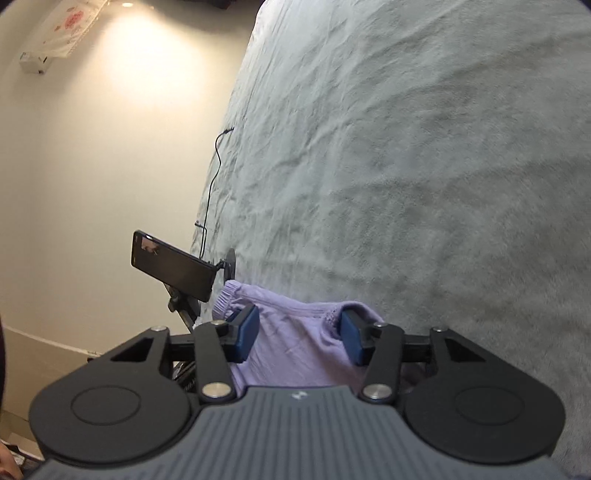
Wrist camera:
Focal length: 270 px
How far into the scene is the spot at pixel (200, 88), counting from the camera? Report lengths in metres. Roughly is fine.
1.66m
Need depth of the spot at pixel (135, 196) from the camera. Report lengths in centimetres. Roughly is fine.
151cm
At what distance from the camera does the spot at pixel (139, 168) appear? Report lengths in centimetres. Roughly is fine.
151cm
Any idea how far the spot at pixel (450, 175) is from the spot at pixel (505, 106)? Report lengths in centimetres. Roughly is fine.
5cm
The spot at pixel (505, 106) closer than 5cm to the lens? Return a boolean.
false
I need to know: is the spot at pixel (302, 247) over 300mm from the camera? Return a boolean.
false
